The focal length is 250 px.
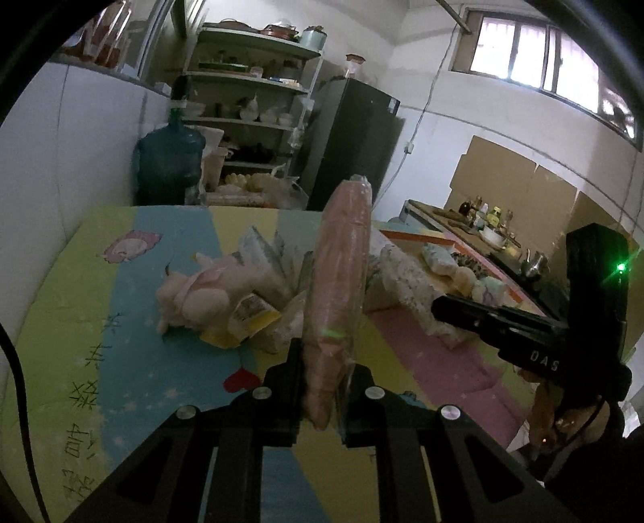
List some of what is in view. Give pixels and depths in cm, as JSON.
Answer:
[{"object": "pink plush toy", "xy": [201, 294], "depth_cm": 12.8}, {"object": "pink plastic-wrapped pack", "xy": [342, 282], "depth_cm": 8.1}, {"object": "cartoon-print play mat", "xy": [121, 306], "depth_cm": 17.2}]

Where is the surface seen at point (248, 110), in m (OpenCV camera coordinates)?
(-0.521, -1.253, 1.450)

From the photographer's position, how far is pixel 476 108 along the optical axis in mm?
1229

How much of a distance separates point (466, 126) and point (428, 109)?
433 mm

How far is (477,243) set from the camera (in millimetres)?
1065

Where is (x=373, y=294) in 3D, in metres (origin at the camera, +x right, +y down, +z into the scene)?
(0.055, 0.014, 0.248)

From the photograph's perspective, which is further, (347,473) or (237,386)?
(237,386)

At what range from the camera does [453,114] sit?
55.82 inches

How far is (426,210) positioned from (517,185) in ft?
2.399

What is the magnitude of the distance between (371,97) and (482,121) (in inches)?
34.49

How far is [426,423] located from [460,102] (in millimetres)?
2205

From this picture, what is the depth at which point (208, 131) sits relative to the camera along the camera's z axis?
954 millimetres

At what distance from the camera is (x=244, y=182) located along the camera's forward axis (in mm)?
1261

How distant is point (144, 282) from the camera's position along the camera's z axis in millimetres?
206

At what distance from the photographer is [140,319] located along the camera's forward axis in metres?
0.171

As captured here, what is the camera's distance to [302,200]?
1054 mm

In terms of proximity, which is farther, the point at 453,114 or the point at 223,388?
the point at 453,114

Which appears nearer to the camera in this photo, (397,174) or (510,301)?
(510,301)
